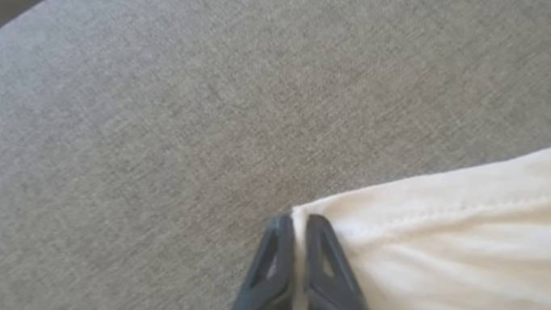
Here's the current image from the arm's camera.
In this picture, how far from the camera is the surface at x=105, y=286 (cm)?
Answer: 9.2 cm.
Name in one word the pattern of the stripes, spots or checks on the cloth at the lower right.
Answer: Plain
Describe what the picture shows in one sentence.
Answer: A dark gripper is at the corner of a piece of white cloth, with a grey textured surface behind it.
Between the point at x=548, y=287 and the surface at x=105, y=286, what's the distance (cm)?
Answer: They're about 10.5 cm apart.
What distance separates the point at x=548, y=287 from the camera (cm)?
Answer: 8.7 cm.
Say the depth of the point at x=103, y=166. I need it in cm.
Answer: Somewhere near 10.6 cm.
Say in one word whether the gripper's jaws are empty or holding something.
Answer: Holding
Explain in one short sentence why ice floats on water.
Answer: Ice floats because it is less dense than liquid water.
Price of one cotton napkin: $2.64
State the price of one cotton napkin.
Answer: $2.64
